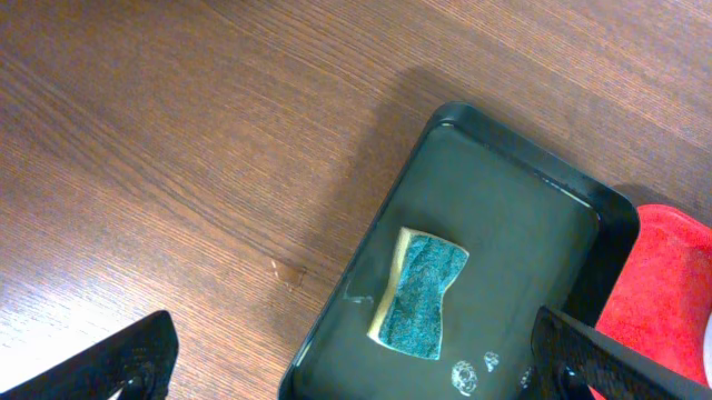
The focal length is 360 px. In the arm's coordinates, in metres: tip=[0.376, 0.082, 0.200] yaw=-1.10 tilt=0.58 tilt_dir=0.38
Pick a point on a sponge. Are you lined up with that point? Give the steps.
Sponge: pixel (428, 259)
Where the gripper would land: (340, 270)
Gap right in the picture ≈ 0.067 m
Gap up in the picture ≈ 0.011 m
Picture right, in the arm's axes = (cos(yaw), sin(yaw)) = (cos(-1.10), sin(-1.10)) = (0.454, -0.891)
Picture up, in the arm's axes = (-sin(yaw), cos(yaw)) = (0.891, 0.454)
Move = gap right × picture right + gap up × picture up = 0.067 × (0.454, -0.891) + 0.011 × (0.891, 0.454) = (0.040, -0.055) m
Target = tip + move = (0.376, 0.082) + (0.040, -0.055) = (0.416, 0.027) m
Length of the move = √(0.040² + (-0.055)²) = 0.068 m
Lined up (within 0.02 m)? 0.068 ≥ 0.02, so no
